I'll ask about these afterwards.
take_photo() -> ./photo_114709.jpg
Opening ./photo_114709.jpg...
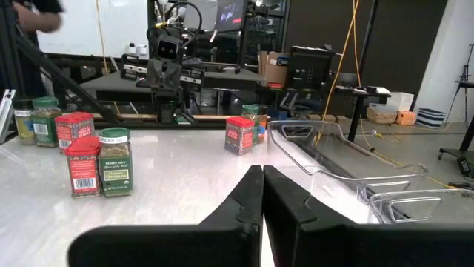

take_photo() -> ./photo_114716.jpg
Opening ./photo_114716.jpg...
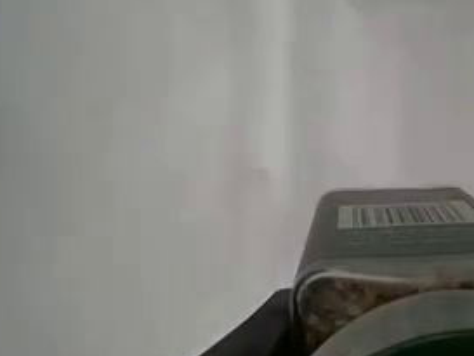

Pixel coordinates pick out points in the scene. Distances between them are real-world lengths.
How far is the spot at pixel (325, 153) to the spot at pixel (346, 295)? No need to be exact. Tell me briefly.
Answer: Straight line: 21 cm.
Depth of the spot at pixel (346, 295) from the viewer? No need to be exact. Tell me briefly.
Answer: 9 cm or so.
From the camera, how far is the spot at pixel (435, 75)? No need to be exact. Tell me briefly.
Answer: 28 cm.
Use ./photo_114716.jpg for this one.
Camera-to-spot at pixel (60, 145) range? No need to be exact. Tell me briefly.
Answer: I'd say 33 cm.
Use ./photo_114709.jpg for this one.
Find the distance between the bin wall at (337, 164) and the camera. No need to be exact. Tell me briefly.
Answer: The camera is 56 cm from the bin wall at (337, 164).
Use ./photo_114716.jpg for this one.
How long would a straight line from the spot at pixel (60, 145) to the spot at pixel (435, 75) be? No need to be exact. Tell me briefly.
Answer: That's roughly 20 cm.
